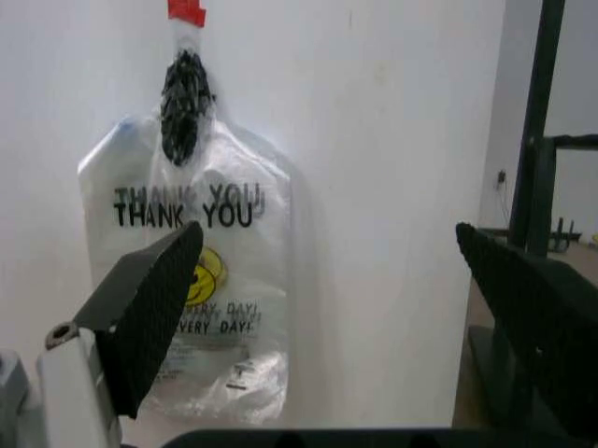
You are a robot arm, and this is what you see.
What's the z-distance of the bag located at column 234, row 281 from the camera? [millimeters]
About 491 millimeters.
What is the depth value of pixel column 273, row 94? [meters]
About 0.500 meters.
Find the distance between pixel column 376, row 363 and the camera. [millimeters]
About 574 millimeters.
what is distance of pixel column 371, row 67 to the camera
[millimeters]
About 498 millimeters.
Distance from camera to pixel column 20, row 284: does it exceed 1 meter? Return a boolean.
False
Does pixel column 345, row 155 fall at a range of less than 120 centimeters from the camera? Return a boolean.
True
